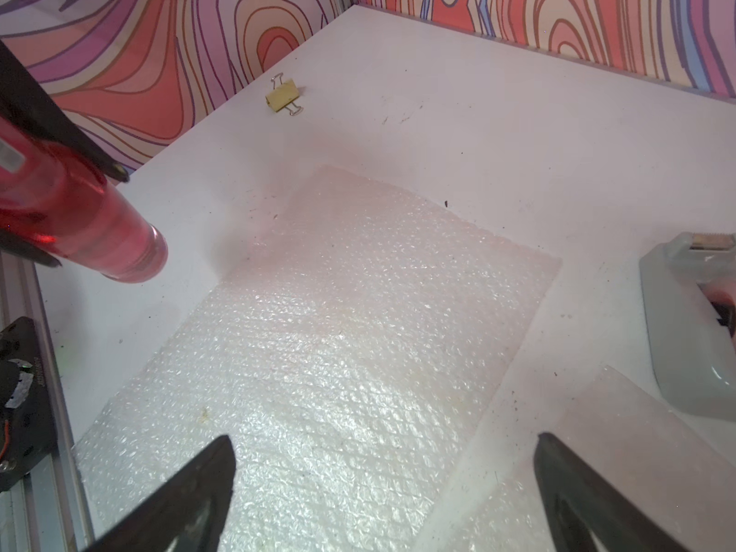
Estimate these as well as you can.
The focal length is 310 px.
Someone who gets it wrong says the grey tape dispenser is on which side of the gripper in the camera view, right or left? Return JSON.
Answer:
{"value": "left"}
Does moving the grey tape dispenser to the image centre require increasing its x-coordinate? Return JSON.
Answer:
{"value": "no"}
